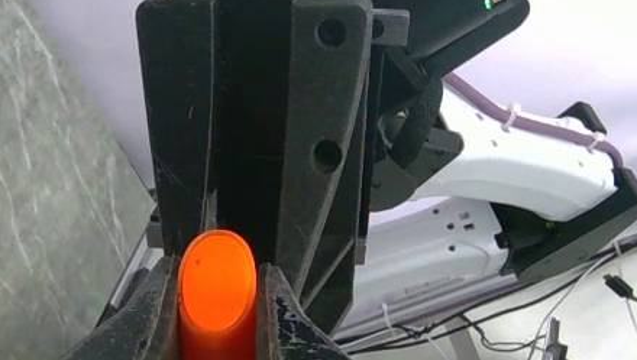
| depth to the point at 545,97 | 81 cm. |
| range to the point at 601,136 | 47 cm. |
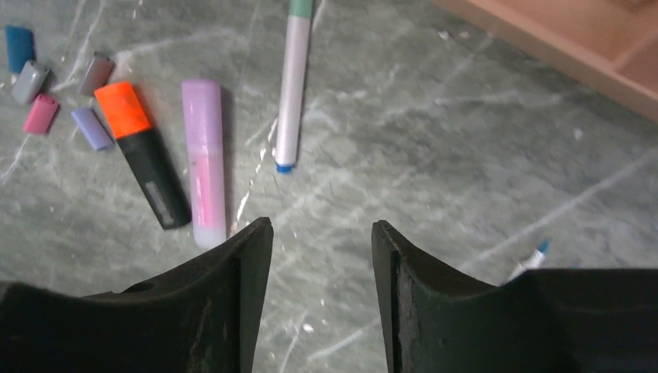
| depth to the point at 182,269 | 9 cm. |
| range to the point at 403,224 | 22 cm. |
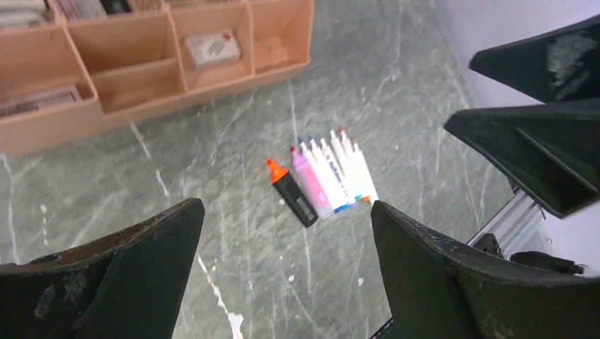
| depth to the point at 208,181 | 35 cm. |
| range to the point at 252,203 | 37 cm. |
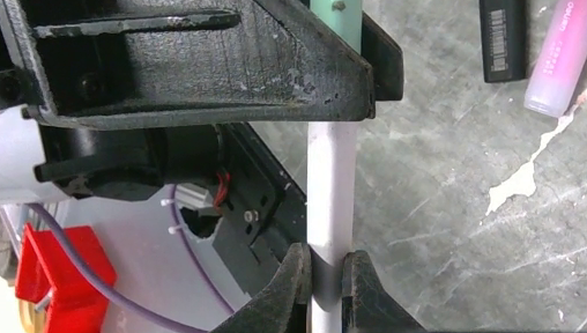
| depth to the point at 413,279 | 33 cm. |
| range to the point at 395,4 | 34 cm. |
